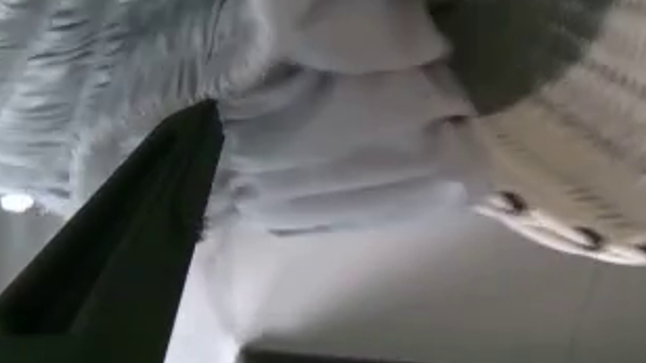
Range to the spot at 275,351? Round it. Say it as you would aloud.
Twenty-seven inches.

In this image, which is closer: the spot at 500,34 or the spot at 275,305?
The spot at 500,34.

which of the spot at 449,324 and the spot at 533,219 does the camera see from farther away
The spot at 449,324.

